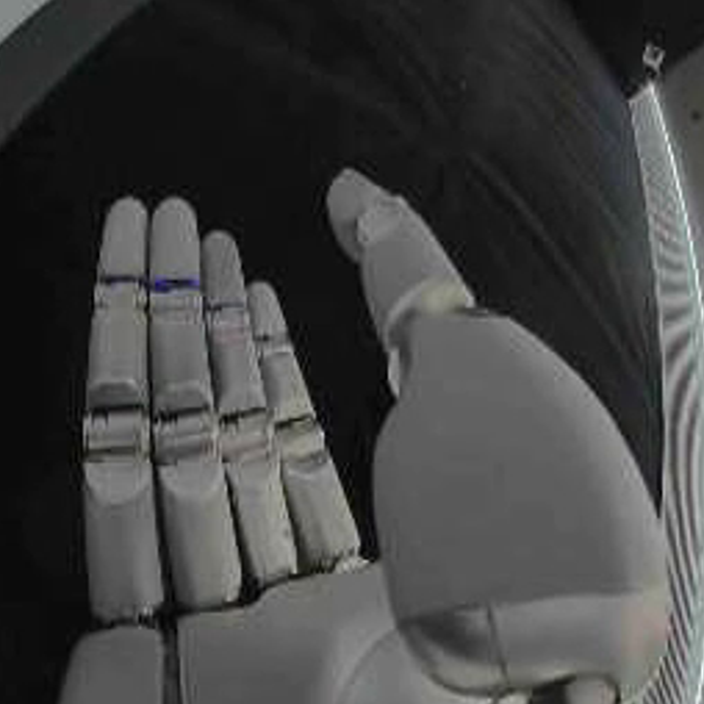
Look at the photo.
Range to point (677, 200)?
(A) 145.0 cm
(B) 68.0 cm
(A)

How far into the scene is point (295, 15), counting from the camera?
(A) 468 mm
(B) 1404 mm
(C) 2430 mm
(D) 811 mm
(D)

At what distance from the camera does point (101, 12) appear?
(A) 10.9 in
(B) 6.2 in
(B)

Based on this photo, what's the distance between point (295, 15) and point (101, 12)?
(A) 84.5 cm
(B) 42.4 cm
(A)

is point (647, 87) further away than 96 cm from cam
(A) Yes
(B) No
(A)

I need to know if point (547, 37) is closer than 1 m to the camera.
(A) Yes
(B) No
(B)

